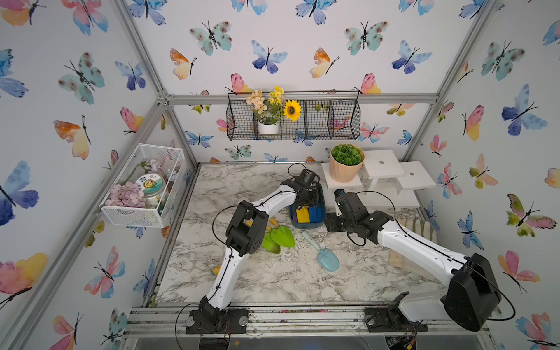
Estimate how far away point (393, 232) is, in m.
0.545
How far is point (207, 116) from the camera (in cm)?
102.7
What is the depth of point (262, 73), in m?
0.893
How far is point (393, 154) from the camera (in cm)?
95.3
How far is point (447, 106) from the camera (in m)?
0.930
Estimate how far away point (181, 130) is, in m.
1.078
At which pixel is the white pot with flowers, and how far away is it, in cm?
(272, 106), 87.4 cm
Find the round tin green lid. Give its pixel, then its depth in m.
(153, 185), 0.664 m
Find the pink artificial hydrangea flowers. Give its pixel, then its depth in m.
(129, 194), 0.609 m
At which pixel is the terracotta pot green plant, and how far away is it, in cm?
(346, 159), 85.2 cm
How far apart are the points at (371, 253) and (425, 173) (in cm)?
43.1
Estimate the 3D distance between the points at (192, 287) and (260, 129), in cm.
67.8
